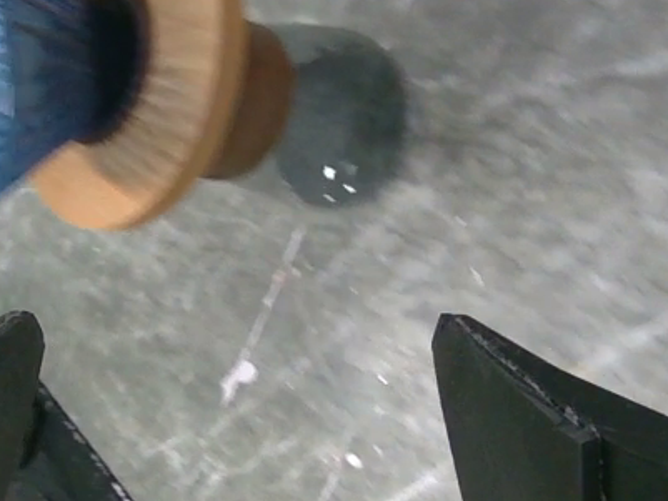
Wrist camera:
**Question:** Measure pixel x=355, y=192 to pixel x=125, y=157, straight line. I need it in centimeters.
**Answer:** 14.2 cm

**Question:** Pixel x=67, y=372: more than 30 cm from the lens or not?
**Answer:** yes

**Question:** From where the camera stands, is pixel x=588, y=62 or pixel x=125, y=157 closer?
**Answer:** pixel x=125, y=157

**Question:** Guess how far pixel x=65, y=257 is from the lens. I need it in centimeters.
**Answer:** 50.1 cm

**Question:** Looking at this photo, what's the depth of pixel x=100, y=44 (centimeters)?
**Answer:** 23.7 cm

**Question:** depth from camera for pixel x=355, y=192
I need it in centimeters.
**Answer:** 35.3 cm

